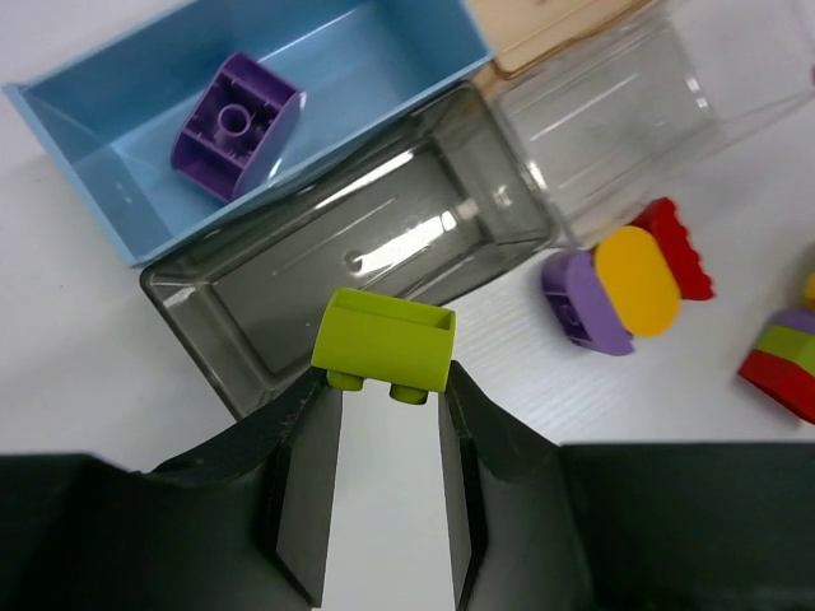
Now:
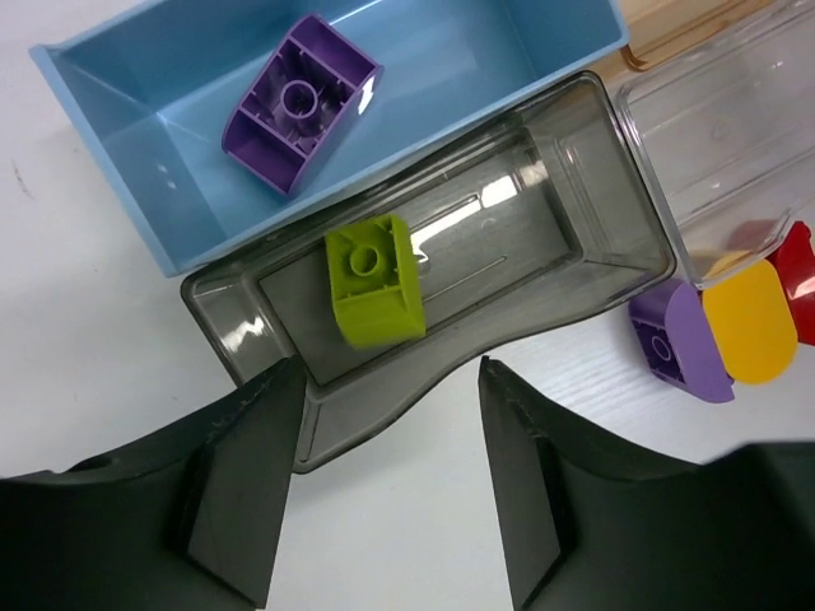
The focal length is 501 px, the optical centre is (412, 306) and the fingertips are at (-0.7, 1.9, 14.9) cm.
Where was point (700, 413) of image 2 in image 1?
[612, 370]
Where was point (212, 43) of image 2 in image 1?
[156, 81]
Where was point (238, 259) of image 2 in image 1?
[189, 254]
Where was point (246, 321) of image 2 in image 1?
[201, 316]
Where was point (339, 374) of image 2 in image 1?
[290, 362]
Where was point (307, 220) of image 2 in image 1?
[247, 220]
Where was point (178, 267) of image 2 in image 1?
[138, 259]
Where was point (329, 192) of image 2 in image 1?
[261, 191]
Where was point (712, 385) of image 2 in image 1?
[615, 341]
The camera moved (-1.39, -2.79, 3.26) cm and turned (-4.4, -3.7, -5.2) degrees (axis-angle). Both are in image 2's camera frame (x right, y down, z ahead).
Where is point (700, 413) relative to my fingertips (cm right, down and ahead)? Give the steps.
Same point in image 1: (612, 370)
Lens distortion: small
Without the rotation = (612, 370) rotated by (4.4, 3.7, 5.2) degrees = (644, 352)
Parallax in y = 352 - 413 = -61 px
Pixels from centre = 352 - 306 = 46 px
Depth = (focal length * move down - pixels from centre * move ahead) / parallax = (501 * (-2.79) - 46 * 3.26) / (-61) = (-1397.79 - 149.96) / (-61) = -1547.75 / (-61) = 25.4 cm
Right of the camera ≈ 14.8 cm
Down from the camera ≈ 5.5 cm
From the fingertips = (right, down, depth) - fingertips = (14.8, 5.5, 25.4) - (-0.7, 1.9, 14.9) = (15.5, 3.6, 10.5) cm
Between the fingers? no
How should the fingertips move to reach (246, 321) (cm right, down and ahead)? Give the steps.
Same point in image 1: (201, 316)
Lens distortion: small
Without the rotation = (201, 316) rotated by (4.4, 3.7, 5.2) degrees = (239, 260)
Parallax in y = 260 - 321 = -61 px
Pixels from centre = 260 - 306 = -46 px
Depth = (focal length * move down - pixels from centre * move ahead) / parallax = (501 * (-2.79) - (-46) * 3.26) / (-61) = (-1397.79 - (-149.96)) / (-61) = -1247.83 / (-61) = 20.5 cm
Right of the camera = (x - centre x) * depth / focal length = (246 - 412) * 20.5 / 501 = -6.8 cm
Down from the camera = (y - centre y) * depth / focal length = (321 - 306) * 20.5 / 501 = 0.6 cm
From the fingertips = (right, down, depth) - fingertips = (-6.8, 0.6, 20.5) - (-0.7, 1.9, 14.9) = (-6.1, -1.3, 5.6) cm
Between the fingers? no
